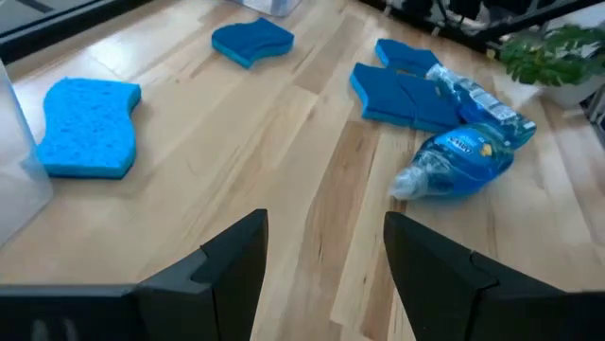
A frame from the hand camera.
- how far left or right do the fingers have to go to be in line with the blue sponge at (87,148)
A: right: 18.2 cm
B: left: 18.2 cm
- B: left: 18.2 cm
- In this picture, how far from the camera is the blue sponge at (87,148)?
A: 51.9 cm
B: 23.9 cm
- B: 23.9 cm
